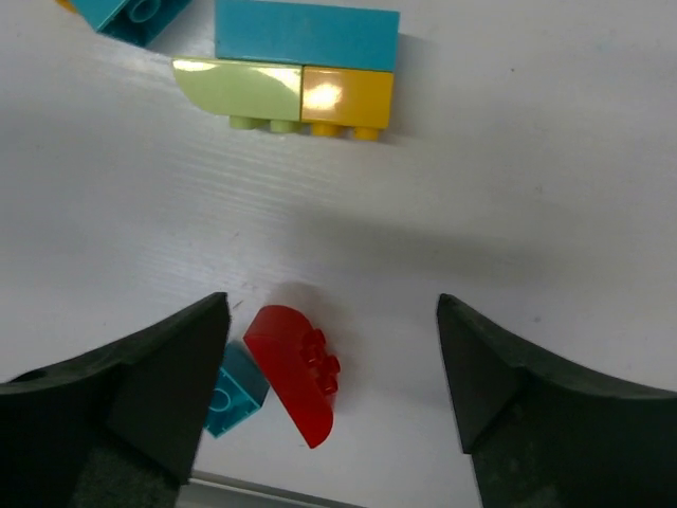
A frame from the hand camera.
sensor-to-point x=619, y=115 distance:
17.0 cm
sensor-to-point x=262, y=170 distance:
18.6 cm
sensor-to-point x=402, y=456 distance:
22.5 cm
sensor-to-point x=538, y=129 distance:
17.4 cm
